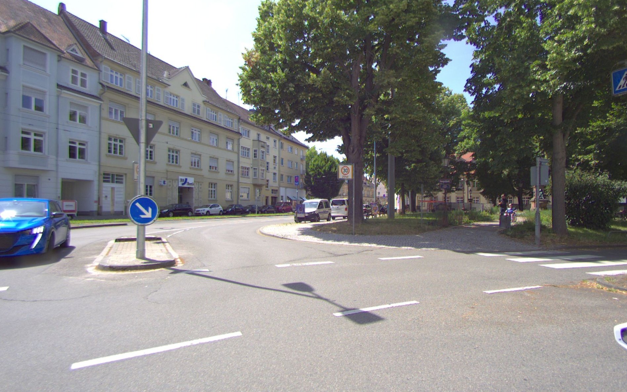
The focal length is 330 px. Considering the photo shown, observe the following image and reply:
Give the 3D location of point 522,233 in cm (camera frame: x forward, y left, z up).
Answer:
(1440, -929, -160)

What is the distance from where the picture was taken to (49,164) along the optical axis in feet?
90.2

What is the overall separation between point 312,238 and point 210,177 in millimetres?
36546

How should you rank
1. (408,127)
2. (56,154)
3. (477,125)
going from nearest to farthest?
(408,127)
(477,125)
(56,154)

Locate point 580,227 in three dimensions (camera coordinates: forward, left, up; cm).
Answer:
(1690, -1392, -159)

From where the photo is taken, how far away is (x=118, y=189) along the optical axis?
3360 cm

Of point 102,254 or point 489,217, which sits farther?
point 489,217

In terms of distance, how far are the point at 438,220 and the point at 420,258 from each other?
34.1ft

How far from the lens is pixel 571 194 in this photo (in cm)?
1845

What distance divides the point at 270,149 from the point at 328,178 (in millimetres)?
13260

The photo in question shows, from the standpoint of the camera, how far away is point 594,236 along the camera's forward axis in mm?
14410

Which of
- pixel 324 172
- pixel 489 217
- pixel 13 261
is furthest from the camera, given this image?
pixel 324 172

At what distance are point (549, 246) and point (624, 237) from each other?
20.5 feet

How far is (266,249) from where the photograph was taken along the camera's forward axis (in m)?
9.57

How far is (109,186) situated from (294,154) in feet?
140

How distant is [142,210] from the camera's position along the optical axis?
7396 millimetres

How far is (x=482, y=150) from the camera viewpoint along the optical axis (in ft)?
59.1

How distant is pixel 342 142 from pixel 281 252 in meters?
8.77

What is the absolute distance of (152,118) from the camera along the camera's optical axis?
122 feet

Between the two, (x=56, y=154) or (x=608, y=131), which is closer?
(x=608, y=131)

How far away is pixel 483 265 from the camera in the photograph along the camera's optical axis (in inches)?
309

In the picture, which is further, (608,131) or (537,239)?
(608,131)

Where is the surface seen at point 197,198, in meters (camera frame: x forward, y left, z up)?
(43.72, 15.49, -0.37)
